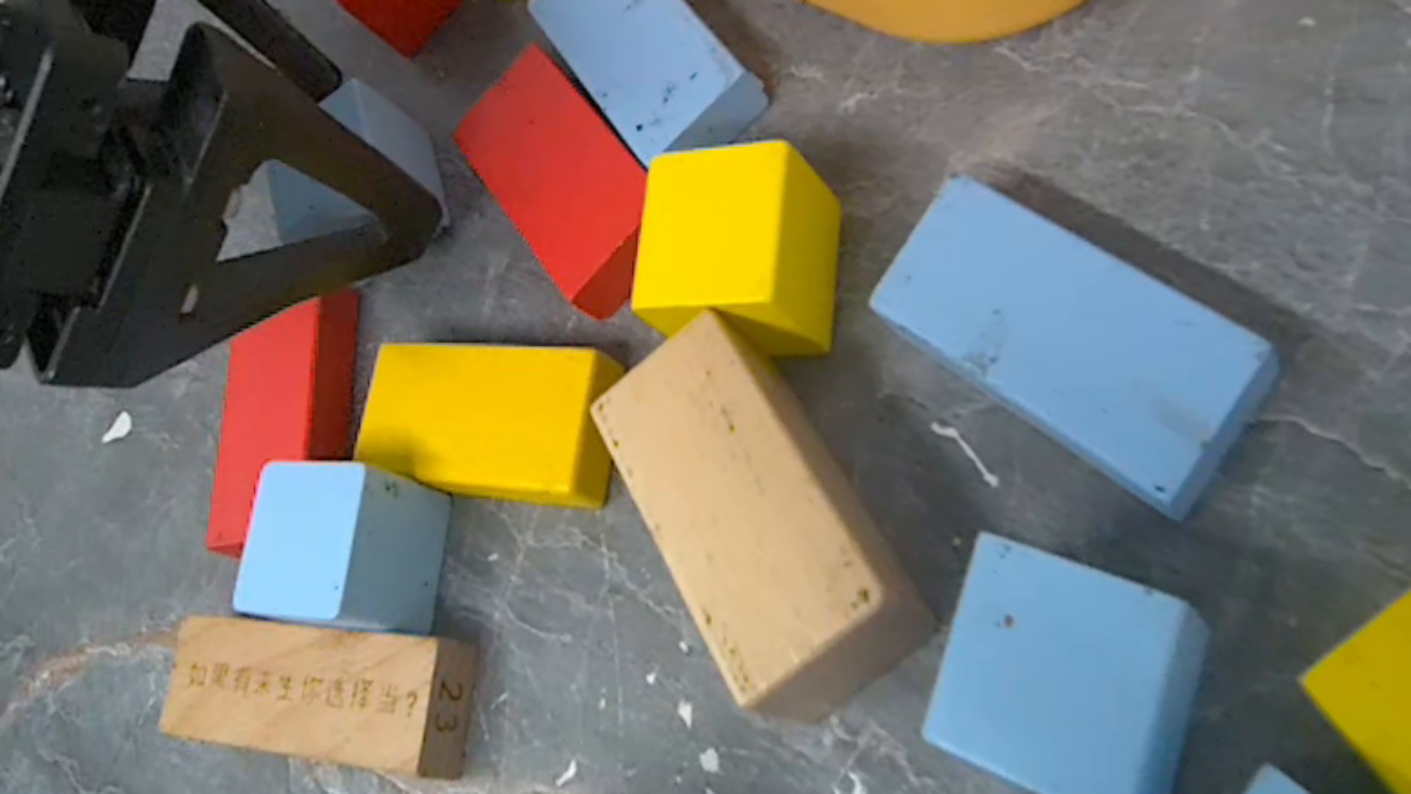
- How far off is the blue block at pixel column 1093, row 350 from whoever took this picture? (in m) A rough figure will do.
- around 0.20 m
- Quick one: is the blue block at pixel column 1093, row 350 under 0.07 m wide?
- yes
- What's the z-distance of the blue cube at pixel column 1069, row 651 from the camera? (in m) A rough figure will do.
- around 0.17 m
